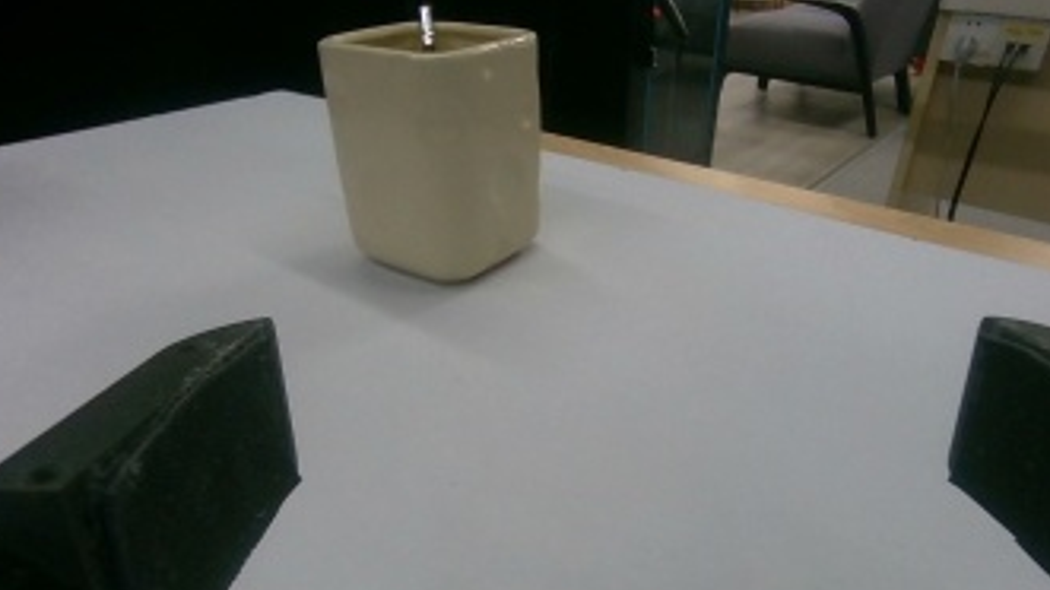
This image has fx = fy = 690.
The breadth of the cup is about 95 millimeters.
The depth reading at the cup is 293 millimeters.
